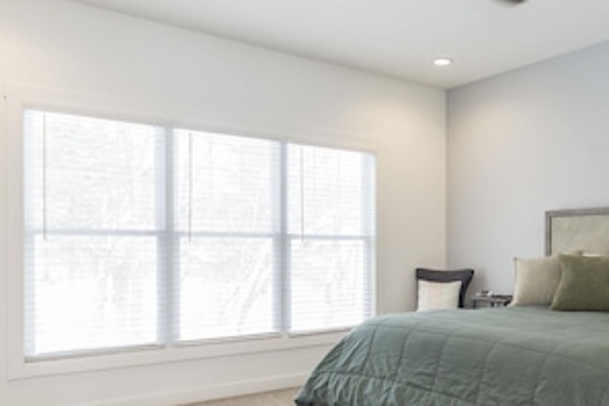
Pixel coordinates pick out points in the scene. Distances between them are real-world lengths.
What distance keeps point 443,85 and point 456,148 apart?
0.63m

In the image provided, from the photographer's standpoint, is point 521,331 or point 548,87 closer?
point 521,331

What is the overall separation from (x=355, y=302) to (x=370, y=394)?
2438 mm

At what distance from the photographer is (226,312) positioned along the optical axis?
4.84 metres

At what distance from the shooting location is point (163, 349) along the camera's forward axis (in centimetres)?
454

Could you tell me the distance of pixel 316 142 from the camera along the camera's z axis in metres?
5.30

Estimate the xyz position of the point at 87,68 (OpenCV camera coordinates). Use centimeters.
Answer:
(-140, -87, 446)

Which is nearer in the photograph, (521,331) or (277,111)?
(521,331)

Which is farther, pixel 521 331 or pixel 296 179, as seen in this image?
pixel 296 179

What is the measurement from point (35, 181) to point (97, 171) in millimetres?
378

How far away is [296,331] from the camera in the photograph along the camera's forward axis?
5123 millimetres

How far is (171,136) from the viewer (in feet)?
15.5

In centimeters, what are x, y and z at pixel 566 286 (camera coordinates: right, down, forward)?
(171, 54, 373)

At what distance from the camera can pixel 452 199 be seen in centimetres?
593

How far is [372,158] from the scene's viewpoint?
18.4 feet

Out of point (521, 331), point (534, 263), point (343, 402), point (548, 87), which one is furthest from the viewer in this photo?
point (548, 87)

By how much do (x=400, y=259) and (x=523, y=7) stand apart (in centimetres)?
255

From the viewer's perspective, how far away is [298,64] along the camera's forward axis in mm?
5297

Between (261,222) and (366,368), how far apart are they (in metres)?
2.14

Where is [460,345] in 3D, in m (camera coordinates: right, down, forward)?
(0.71, 0.65, 2.66)

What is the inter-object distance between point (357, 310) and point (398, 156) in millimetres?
1497

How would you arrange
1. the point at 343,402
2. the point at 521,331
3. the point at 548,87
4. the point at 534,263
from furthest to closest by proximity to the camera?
the point at 548,87 → the point at 534,263 → the point at 343,402 → the point at 521,331

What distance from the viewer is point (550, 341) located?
240cm
